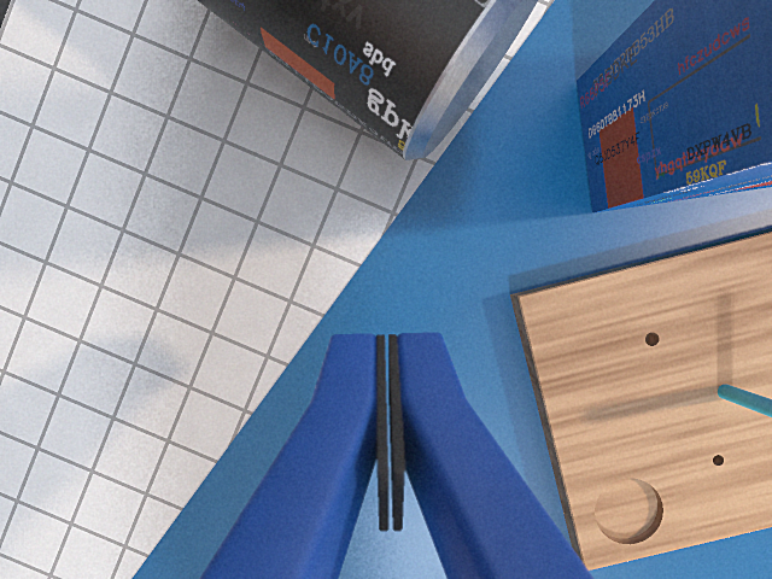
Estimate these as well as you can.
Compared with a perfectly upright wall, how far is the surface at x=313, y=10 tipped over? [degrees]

45°.

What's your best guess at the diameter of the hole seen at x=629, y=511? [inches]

1.0 inches.

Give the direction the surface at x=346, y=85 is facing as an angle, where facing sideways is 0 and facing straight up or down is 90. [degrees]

22°.

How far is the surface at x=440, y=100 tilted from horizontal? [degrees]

60°.

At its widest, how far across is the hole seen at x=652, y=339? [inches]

0.2 inches.

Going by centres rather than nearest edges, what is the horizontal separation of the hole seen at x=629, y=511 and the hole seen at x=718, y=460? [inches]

1.5 inches.

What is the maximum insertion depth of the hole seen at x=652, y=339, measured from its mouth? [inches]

0.2 inches.

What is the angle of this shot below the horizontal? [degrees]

87°.

